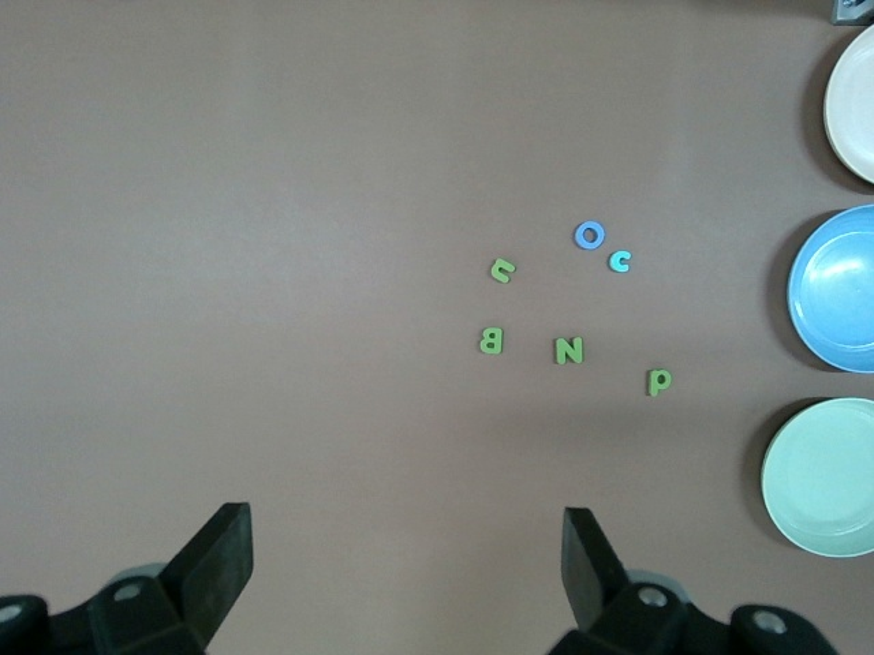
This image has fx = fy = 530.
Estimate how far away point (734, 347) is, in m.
0.648
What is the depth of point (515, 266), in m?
0.639
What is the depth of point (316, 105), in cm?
62.5
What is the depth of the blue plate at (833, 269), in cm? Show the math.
Real span ≈ 17.2 cm
Edge pixels: (830, 219), (830, 363)
Apparent span = 363 − 219 = 144 px
Distance from the camera = focal length × real span / apparent span = 530 × 17.2 / 144 = 63.3 cm
